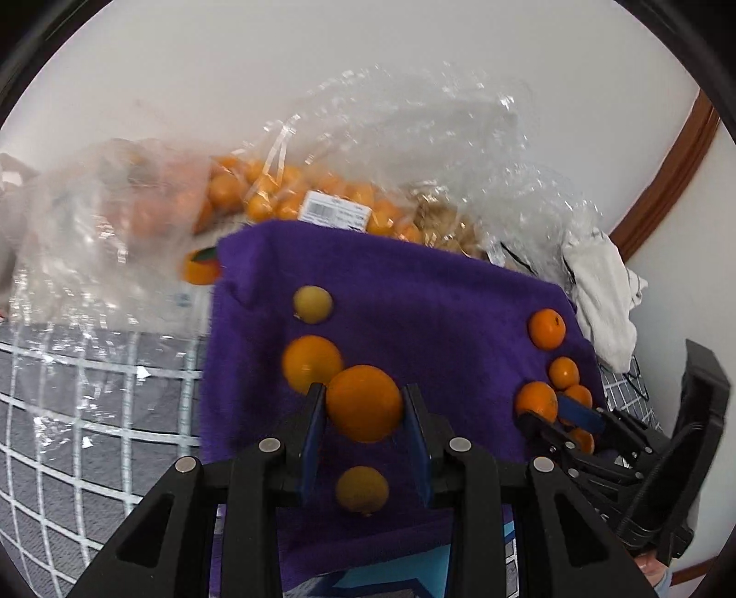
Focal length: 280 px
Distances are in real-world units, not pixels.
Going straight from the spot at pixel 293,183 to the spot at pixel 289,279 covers 10.1 cm.
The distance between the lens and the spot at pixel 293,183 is 22.3 cm.
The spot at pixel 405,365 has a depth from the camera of 19.4 cm.
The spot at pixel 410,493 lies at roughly 14.4 cm from the camera.
